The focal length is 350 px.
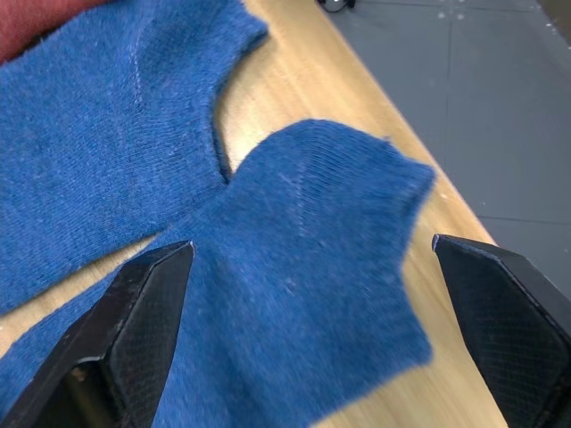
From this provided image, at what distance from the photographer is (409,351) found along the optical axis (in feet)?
0.384

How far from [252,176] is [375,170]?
0.152ft

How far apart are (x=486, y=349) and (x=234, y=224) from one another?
87 millimetres

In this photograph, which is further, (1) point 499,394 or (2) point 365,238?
(2) point 365,238

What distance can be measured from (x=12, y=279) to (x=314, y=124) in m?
0.129

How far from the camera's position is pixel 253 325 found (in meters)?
0.123

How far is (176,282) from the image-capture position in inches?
3.53

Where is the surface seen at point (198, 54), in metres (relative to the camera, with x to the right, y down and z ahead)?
(-0.035, -0.062, 0.139)

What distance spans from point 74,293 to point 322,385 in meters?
0.101

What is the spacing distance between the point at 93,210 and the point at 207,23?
0.087m

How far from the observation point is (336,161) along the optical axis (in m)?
0.134

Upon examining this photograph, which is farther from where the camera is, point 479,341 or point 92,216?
point 92,216

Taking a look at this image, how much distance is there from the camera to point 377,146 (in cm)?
13.5

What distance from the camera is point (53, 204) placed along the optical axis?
13.2 cm

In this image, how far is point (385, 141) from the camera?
13.6 cm

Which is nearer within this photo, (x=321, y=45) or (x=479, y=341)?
(x=479, y=341)

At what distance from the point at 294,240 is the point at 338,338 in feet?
0.123

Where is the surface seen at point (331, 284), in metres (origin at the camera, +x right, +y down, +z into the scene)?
(0.016, 0.026, 0.124)

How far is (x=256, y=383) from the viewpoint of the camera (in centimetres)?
11.9

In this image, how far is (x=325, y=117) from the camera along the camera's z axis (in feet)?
0.473

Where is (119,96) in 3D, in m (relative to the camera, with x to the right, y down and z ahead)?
(-0.066, -0.045, 0.137)
